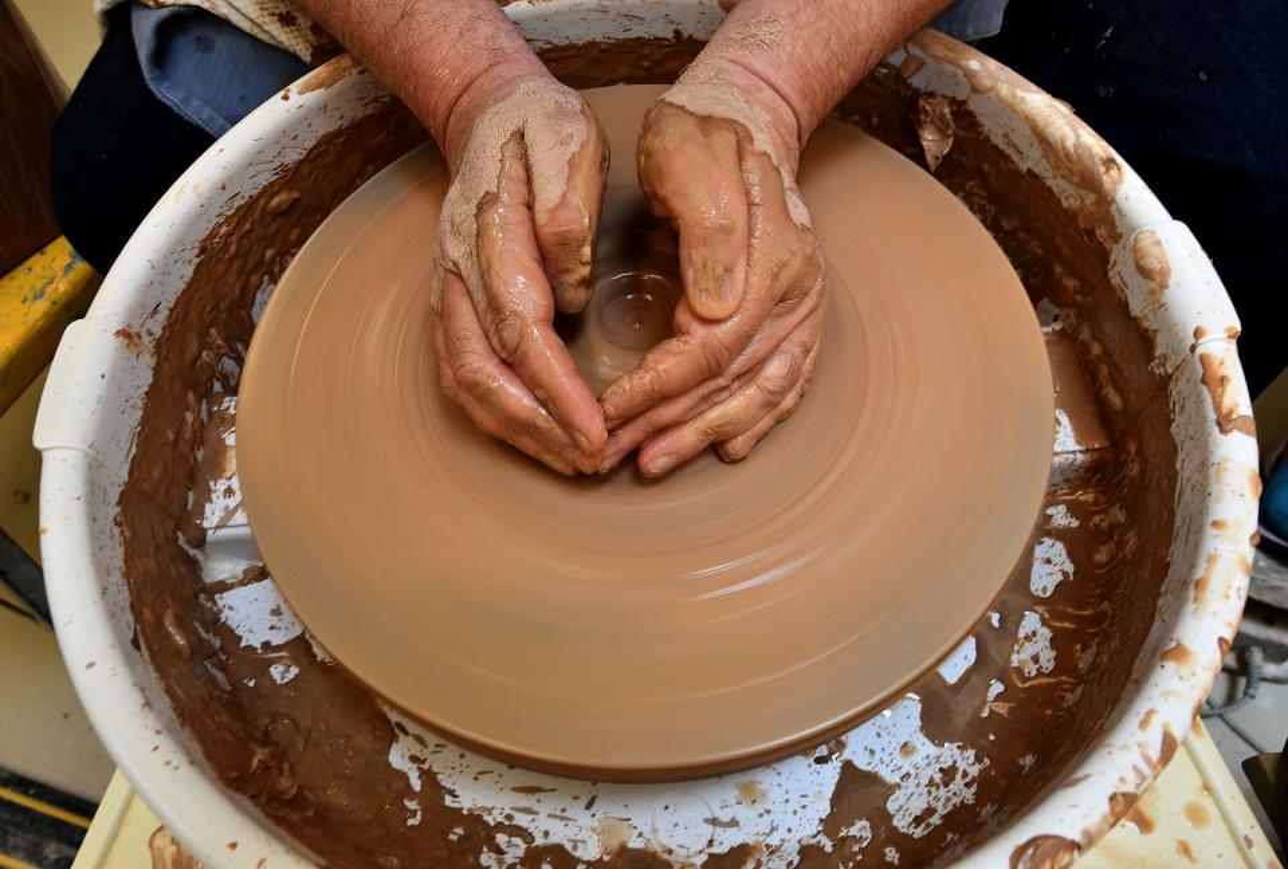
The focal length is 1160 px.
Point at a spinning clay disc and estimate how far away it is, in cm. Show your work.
Location: (680, 549)
Edge pixels: (251, 522), (1049, 448)
Apparent size = sqrt((1049 - 251)^2 + (522 - 448)^2) = 801 px
Actual size: about 34.5 cm
Distance = focal length * actual size / apparent size = 1160 * 34.5 / 801 = 50.0 cm
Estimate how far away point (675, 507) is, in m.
0.50
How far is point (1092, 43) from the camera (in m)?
0.69
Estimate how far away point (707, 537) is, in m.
0.49
